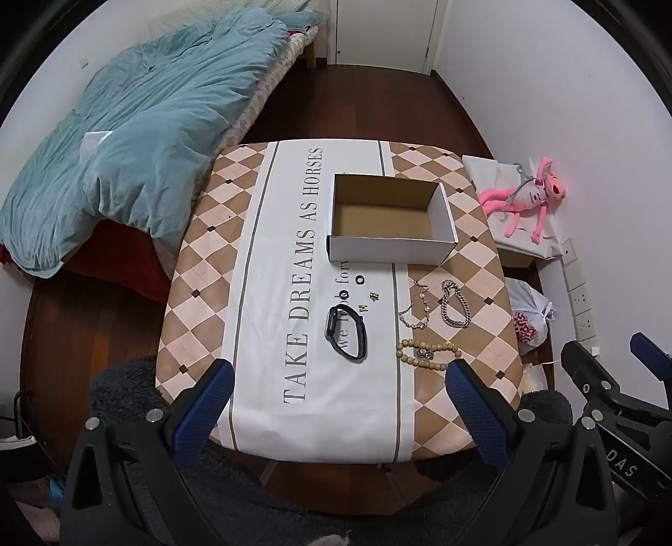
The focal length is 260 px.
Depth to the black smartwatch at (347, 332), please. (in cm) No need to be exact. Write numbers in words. Thirty-four centimetres.
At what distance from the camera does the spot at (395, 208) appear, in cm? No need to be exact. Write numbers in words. Forty-three centimetres.
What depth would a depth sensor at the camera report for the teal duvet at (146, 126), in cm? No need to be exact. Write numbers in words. Thirty-one centimetres.
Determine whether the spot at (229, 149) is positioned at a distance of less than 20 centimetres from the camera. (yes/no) No.
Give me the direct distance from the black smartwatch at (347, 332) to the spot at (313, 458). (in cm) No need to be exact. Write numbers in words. Eighteen centimetres.
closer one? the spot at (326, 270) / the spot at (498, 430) The spot at (498, 430).
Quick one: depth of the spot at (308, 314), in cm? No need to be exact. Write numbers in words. Thirty-five centimetres.
